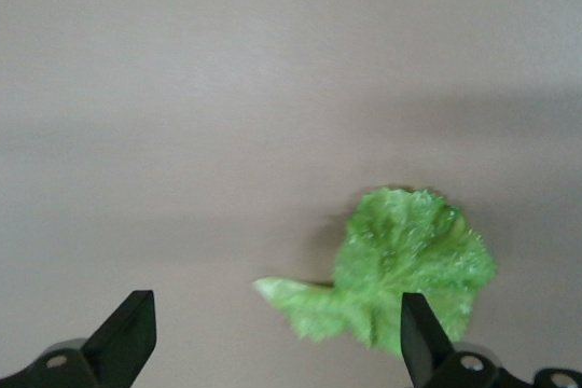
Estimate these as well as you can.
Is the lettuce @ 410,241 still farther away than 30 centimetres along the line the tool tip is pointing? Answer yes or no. No.
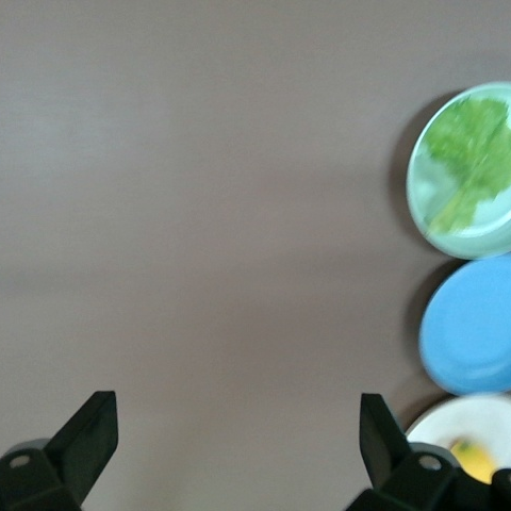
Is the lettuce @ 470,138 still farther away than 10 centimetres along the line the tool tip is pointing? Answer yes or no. Yes.
